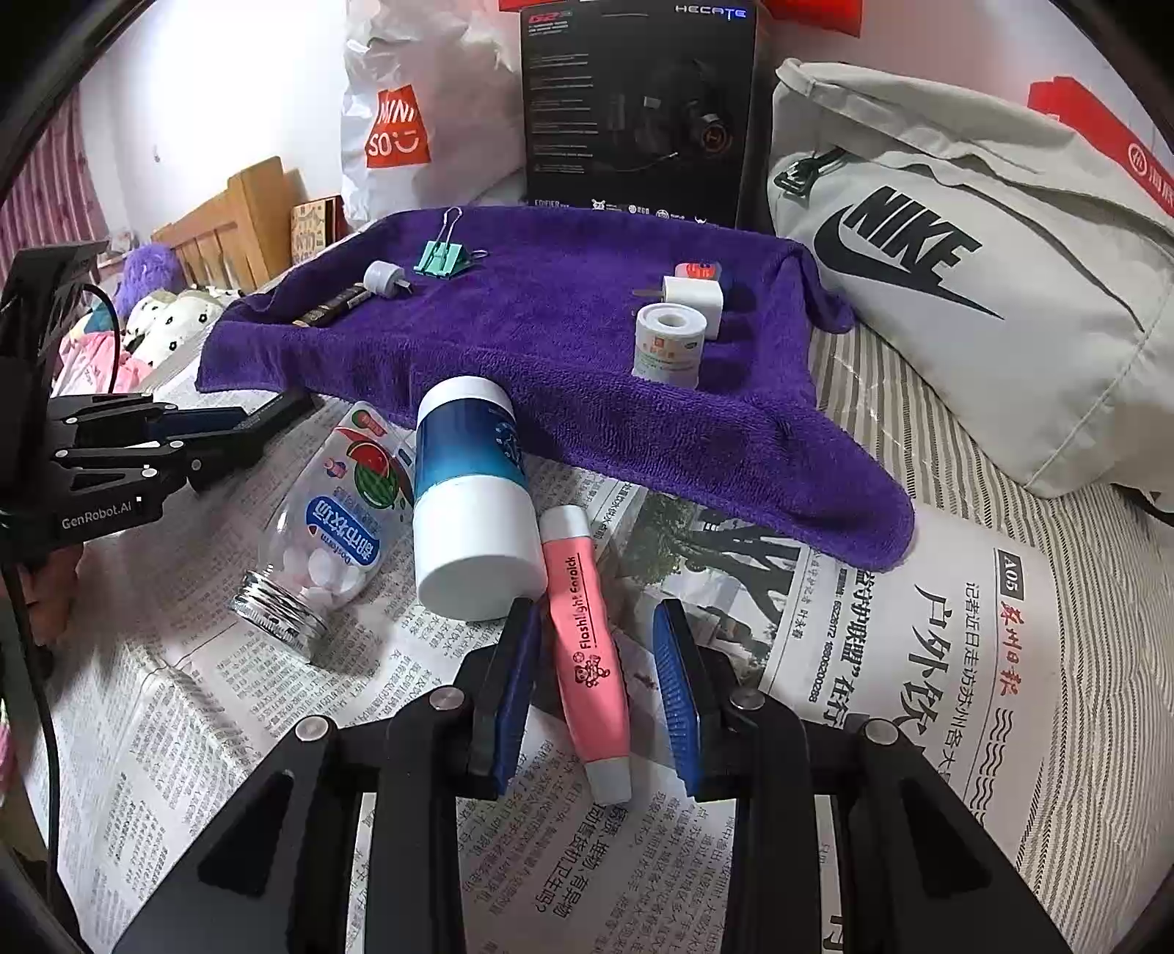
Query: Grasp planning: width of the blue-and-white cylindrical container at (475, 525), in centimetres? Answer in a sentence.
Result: The blue-and-white cylindrical container at (475, 525) is roughly 3.1 cm across.
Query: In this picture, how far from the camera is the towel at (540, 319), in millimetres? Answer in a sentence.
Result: The towel at (540, 319) has a depth from the camera of 227 mm.
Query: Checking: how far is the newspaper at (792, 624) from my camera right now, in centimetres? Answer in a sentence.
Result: The range from the camera to the newspaper at (792, 624) is 12.2 cm.
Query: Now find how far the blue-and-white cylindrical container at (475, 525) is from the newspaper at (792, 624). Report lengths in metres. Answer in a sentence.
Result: From the newspaper at (792, 624) to the blue-and-white cylindrical container at (475, 525) it is 0.095 m.
